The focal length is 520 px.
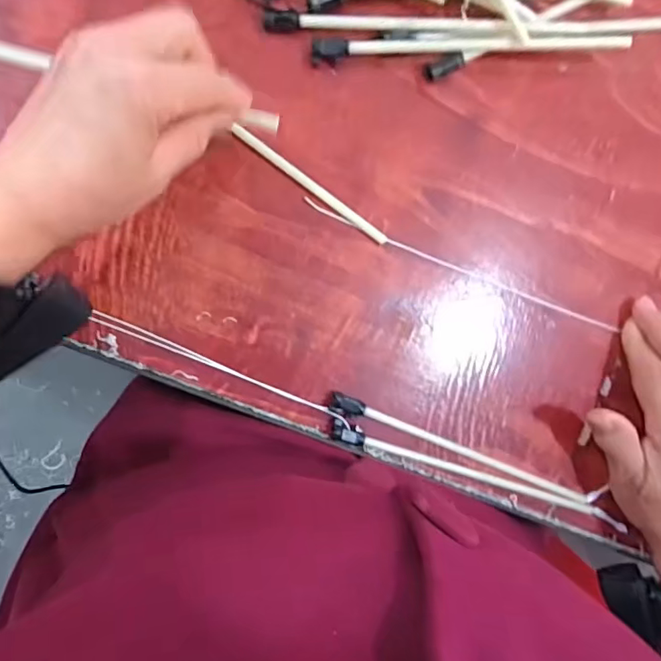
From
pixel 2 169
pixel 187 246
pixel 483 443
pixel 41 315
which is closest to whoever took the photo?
pixel 2 169

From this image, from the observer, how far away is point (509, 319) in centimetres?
37.6

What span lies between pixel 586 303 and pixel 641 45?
17.5 cm

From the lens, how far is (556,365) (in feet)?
1.249

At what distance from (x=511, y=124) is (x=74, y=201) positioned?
28.7 centimetres

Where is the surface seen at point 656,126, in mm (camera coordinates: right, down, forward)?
(221, -136, 396)

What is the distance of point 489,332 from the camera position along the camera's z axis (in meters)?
0.376

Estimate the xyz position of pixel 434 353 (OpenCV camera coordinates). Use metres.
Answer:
(0.070, 0.017, 0.368)

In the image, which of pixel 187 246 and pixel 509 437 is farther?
pixel 509 437

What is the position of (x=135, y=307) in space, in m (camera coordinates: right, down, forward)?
(-0.128, -0.014, 0.333)

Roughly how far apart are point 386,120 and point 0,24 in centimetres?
24.4

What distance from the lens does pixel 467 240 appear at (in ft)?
1.227

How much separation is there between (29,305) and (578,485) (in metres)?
0.382

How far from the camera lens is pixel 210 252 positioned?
1.123 feet

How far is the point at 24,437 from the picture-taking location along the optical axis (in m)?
0.911

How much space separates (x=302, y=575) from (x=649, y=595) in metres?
0.306

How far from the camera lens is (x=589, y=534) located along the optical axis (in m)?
0.388

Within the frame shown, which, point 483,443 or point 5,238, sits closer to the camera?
point 5,238

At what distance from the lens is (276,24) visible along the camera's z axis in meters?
0.342

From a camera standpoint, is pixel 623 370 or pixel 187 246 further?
pixel 623 370

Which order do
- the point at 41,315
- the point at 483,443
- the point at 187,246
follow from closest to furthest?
the point at 41,315 → the point at 187,246 → the point at 483,443

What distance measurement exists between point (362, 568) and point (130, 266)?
24.0 centimetres

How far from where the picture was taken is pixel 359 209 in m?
0.360
